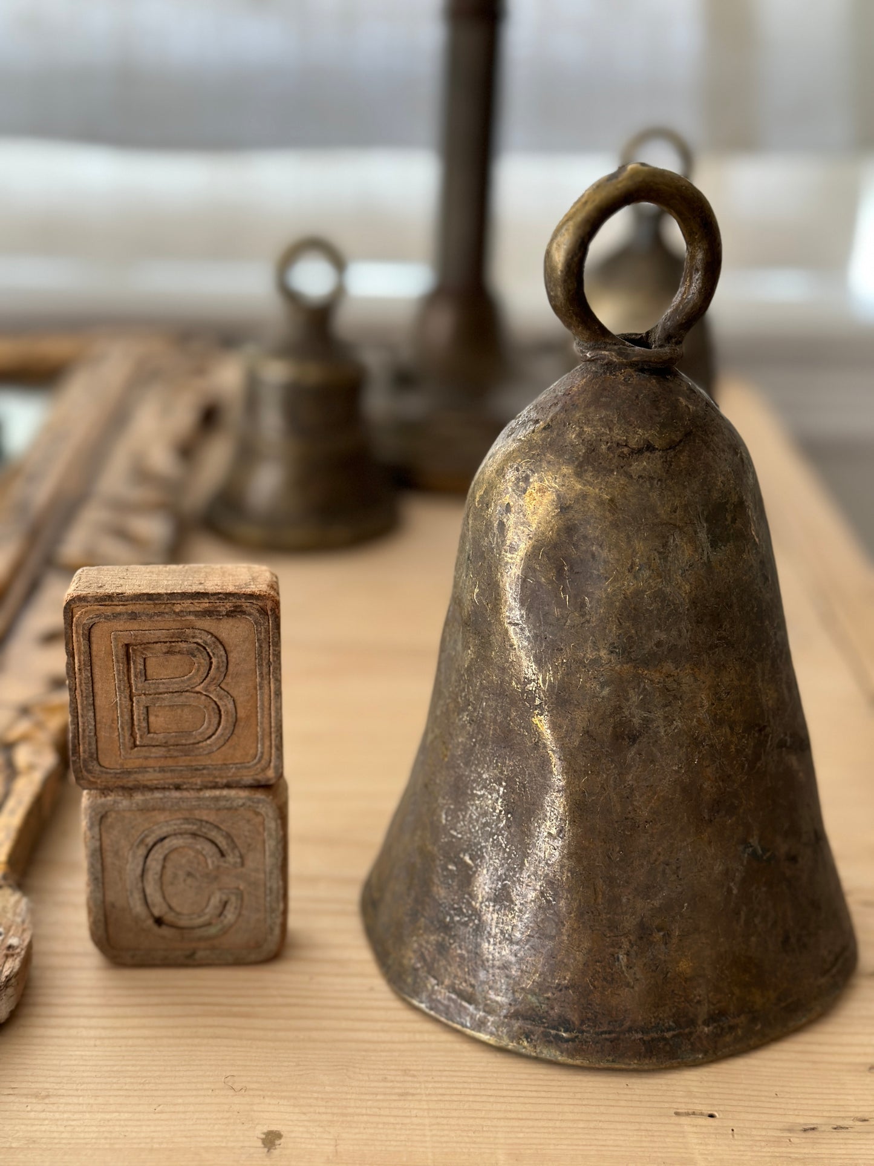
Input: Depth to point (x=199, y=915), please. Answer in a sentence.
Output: Point (x=199, y=915) is at a depth of 35.4 centimetres.
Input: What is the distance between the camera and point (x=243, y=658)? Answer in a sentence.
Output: The range from the camera to point (x=243, y=658) is 33.8 centimetres.
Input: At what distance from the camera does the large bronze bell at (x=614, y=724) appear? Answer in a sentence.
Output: Along the camera's viewing axis, the large bronze bell at (x=614, y=724) is 32.1 centimetres out.
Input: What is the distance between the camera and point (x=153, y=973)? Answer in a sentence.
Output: Seen from the camera, point (x=153, y=973) lies at a depth of 35.5 centimetres.
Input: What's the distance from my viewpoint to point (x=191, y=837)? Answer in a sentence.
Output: The distance from the camera to point (x=191, y=837) is 34.8 centimetres.
